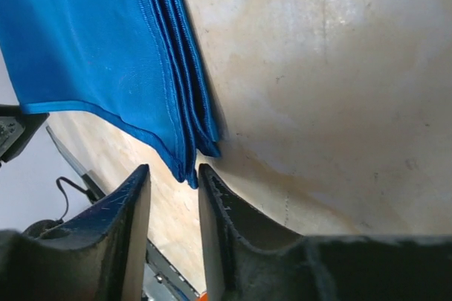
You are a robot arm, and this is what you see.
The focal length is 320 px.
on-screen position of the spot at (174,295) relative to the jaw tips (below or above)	below
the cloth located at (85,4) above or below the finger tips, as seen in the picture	above
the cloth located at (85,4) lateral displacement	0.05 metres left
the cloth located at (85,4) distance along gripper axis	0.07 metres
